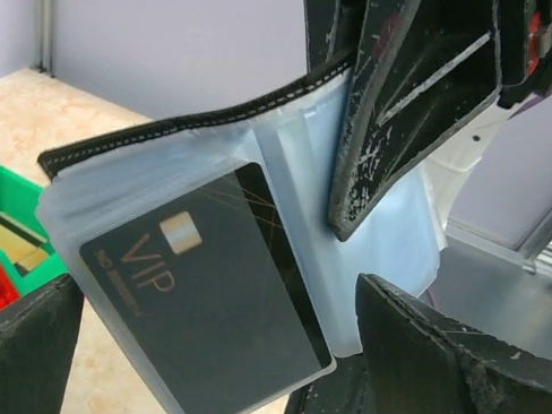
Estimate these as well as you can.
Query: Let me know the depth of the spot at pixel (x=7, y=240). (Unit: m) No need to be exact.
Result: 0.57m
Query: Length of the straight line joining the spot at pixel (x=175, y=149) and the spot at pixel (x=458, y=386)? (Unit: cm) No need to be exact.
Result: 9cm
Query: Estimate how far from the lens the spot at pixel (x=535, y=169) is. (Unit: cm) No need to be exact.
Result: 85cm
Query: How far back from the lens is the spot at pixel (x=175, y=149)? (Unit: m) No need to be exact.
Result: 0.13m
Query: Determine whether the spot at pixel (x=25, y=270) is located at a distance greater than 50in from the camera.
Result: no
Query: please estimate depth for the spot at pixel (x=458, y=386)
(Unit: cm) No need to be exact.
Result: 9cm
